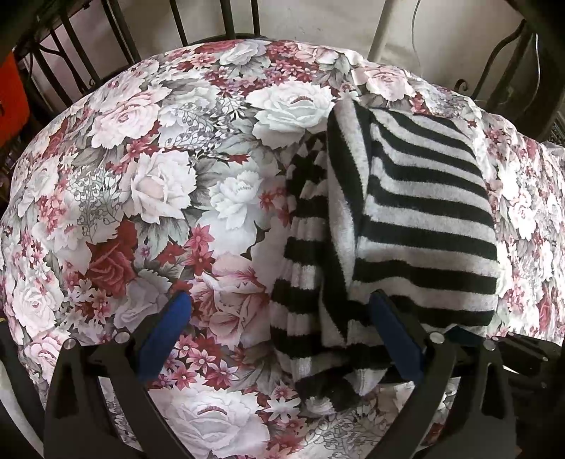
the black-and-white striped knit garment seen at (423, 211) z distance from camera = 13.6cm
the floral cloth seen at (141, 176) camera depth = 16.9cm
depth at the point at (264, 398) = 12.9cm
